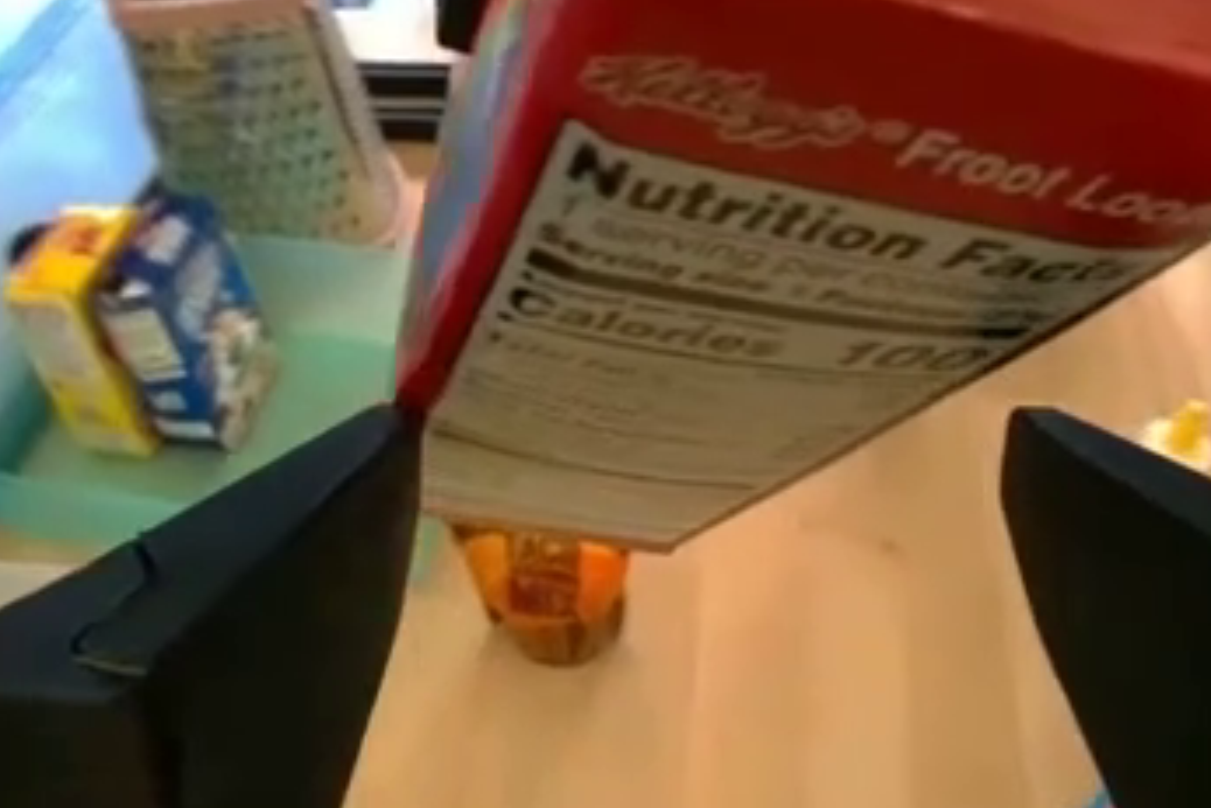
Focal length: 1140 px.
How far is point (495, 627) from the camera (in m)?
0.536
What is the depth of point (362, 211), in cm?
72.5
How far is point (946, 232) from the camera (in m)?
0.064
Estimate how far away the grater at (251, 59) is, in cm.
64.9
